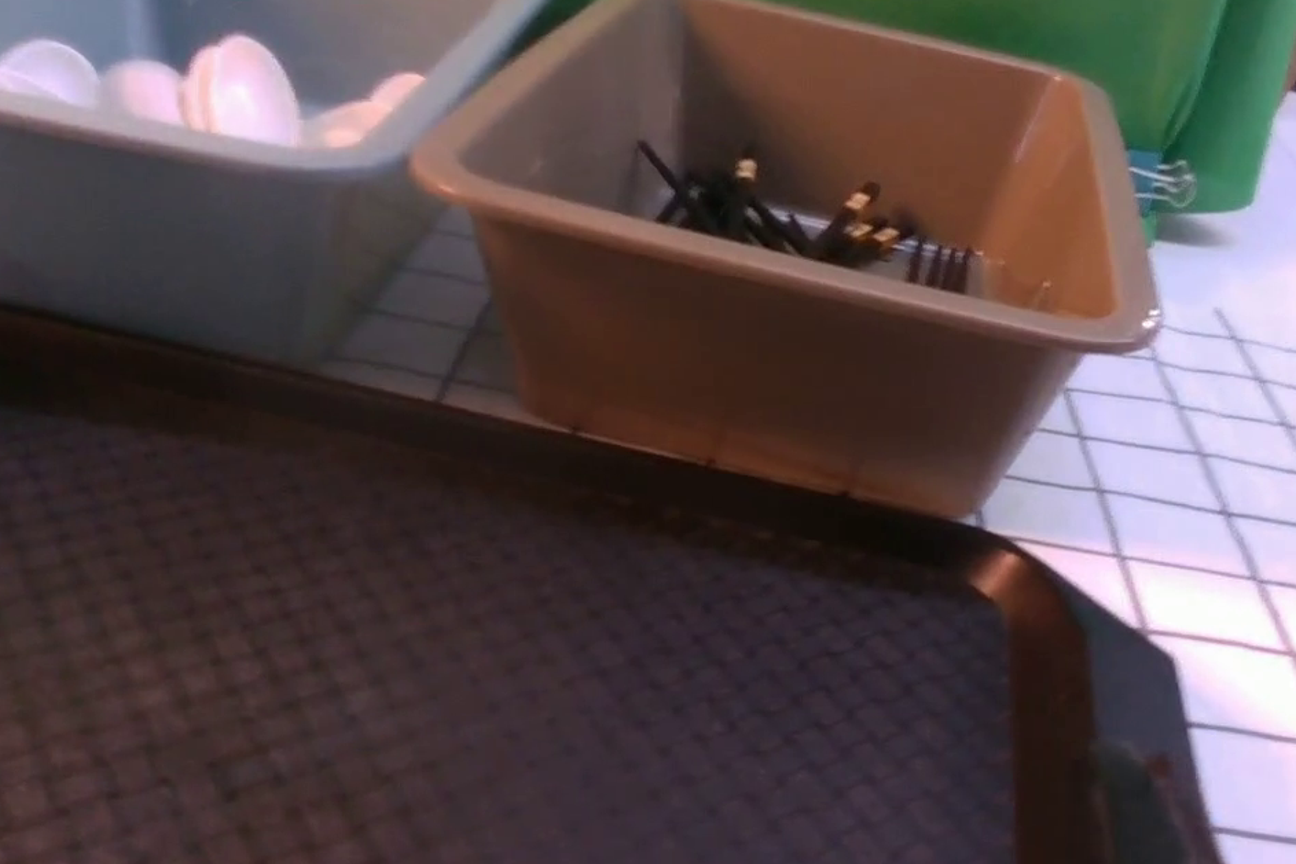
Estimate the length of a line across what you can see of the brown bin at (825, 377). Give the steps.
True size ≈ 22.0 cm
Edge pixels: (414, 163), (1155, 326)
Size in pixels = √((1155 - 414)² + (326 - 163)²) = 759 px
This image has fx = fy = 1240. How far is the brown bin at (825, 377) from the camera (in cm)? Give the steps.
Depth = focal length · true size / size in pixels = 1240 · 22.0 / 759 = 35.9 cm
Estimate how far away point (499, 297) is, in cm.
38.3
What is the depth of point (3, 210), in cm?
37.2
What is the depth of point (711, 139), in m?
0.607
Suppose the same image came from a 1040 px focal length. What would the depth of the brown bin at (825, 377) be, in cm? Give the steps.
Depth = focal length · true size / size in pixels = 1040 · 22.0 / 759 = 30.1 cm
